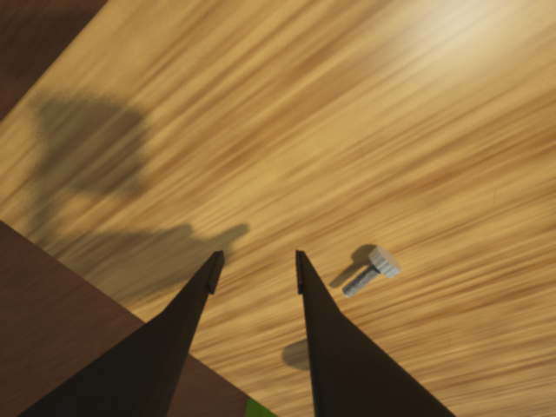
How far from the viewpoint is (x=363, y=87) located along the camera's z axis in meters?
0.101

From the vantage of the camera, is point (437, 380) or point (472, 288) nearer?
point (472, 288)

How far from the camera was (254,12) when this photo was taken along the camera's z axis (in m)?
0.090

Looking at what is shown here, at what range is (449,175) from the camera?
121 millimetres

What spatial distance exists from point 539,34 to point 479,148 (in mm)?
47

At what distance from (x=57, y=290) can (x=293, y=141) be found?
5.135ft

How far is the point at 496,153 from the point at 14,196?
27.1 centimetres

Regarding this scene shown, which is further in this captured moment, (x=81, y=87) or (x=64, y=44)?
(x=64, y=44)

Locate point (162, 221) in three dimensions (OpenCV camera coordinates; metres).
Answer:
(-0.072, 0.008, 0.139)

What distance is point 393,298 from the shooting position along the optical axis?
167 millimetres

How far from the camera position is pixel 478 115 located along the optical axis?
0.106 meters

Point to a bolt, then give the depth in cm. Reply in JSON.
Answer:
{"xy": [380, 265], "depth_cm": 13.0}

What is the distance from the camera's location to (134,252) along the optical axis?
151mm

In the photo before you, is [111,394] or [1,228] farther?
[1,228]

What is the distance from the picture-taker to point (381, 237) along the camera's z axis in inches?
5.54

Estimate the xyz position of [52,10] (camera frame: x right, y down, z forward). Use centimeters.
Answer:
(-60.3, -52.9, 59.4)

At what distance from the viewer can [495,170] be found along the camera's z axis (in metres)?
0.119

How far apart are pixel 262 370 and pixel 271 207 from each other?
0.183 metres
